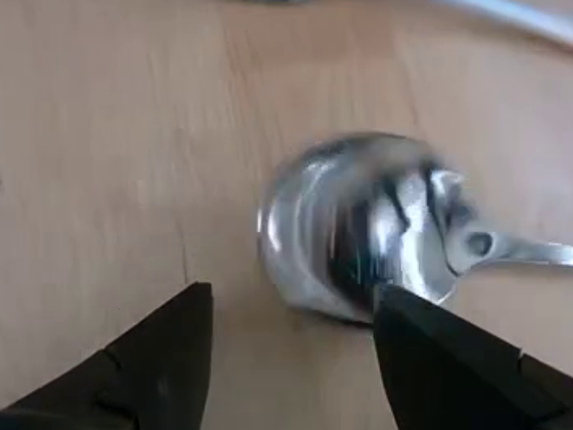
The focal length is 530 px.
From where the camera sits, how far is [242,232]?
0.382 feet

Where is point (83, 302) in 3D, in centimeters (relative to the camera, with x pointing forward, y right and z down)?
(10.2, -4.1, 1.8)

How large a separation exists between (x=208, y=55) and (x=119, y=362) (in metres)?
0.085

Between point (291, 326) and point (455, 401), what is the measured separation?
4.4 cm

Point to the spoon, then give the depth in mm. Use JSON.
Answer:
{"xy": [370, 237], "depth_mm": 111}

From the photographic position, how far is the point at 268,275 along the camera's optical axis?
0.115 m

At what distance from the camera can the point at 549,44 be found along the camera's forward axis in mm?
161

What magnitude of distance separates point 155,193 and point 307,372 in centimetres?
5.0

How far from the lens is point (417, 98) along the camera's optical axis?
0.142 metres

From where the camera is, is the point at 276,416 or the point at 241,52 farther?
the point at 241,52

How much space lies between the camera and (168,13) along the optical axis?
5.12 inches

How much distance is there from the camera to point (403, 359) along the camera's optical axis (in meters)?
0.092

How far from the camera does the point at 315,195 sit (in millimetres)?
114

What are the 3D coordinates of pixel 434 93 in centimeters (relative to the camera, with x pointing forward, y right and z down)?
(14.4, 3.9, -3.2)

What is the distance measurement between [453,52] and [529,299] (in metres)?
0.069

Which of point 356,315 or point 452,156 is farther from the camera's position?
point 452,156

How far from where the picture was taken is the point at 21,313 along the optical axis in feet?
0.321

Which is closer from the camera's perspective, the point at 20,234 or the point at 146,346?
the point at 146,346
